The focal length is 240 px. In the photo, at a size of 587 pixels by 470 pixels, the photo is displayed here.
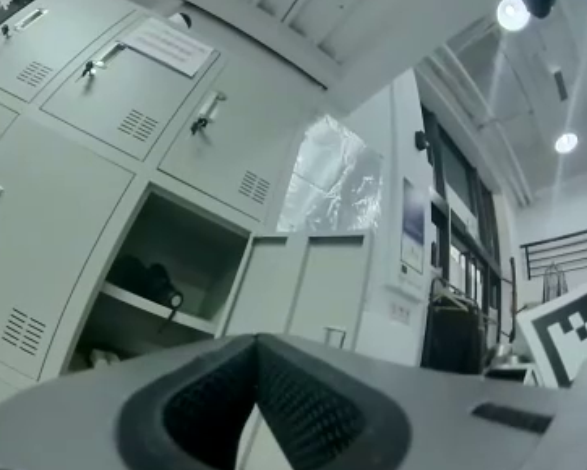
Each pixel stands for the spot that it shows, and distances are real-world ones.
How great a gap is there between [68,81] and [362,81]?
1.590 metres

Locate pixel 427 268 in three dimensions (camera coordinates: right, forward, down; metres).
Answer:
(1.018, 1.796, 0.258)

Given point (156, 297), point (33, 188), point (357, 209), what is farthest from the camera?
point (357, 209)

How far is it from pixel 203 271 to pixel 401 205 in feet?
4.924

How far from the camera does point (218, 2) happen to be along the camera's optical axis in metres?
1.127

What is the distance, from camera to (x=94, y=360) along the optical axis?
41.1cm

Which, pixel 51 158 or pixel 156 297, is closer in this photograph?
pixel 51 158

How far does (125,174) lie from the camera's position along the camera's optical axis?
388mm

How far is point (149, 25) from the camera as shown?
46.2 centimetres

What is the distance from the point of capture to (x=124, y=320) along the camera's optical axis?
604mm

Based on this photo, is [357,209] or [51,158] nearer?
[51,158]

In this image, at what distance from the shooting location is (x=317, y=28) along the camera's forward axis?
1.351 m

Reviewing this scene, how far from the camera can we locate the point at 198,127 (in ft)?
1.543

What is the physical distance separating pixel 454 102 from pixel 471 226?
2.234 meters

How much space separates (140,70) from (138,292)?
21.04 inches

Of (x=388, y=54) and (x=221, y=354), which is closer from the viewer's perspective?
(x=221, y=354)

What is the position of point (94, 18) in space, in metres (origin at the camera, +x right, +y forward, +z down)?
(-0.503, 0.371, -0.577)

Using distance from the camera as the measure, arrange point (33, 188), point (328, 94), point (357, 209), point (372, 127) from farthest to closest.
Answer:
point (372, 127) → point (328, 94) → point (357, 209) → point (33, 188)

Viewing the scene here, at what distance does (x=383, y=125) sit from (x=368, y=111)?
7.25 inches

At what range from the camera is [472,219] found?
13.044 feet

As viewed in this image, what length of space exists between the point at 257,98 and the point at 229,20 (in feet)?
3.832

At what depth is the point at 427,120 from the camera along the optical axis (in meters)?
3.765

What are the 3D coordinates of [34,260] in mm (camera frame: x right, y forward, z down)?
(-421, 272, 51)
